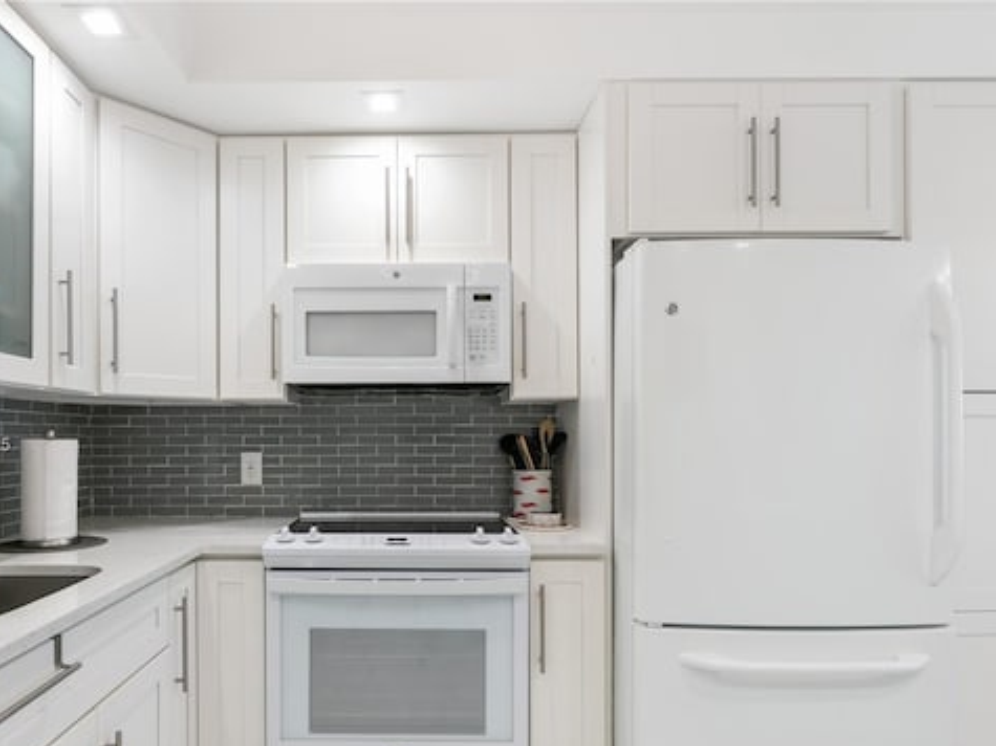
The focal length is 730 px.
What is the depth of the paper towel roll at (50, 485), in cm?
202.9
